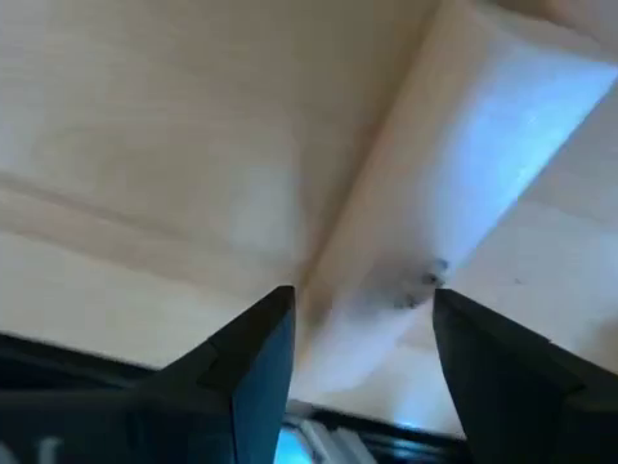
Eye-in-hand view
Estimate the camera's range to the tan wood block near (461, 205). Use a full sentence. The camera is separated from the tan wood block near (461, 205) by 9.0 cm.
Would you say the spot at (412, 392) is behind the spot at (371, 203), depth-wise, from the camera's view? Yes.
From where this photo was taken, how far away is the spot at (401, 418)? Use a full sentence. Relative to the camera, the spot at (401, 418) sits at a depth of 20.9 cm.
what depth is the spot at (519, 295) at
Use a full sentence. The photo places the spot at (519, 295) at a depth of 13.4 cm.
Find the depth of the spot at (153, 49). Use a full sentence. The range from the camera to the spot at (153, 49) is 9.5 cm.
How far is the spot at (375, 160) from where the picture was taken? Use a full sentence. The photo places the spot at (375, 160) at a depth of 10.0 cm.
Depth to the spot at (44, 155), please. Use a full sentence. Looking through the camera, the spot at (44, 155) is about 12.2 cm away.
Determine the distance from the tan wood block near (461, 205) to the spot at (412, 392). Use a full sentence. A straight line from the tan wood block near (461, 205) to the spot at (412, 392) would be 12.9 cm long.
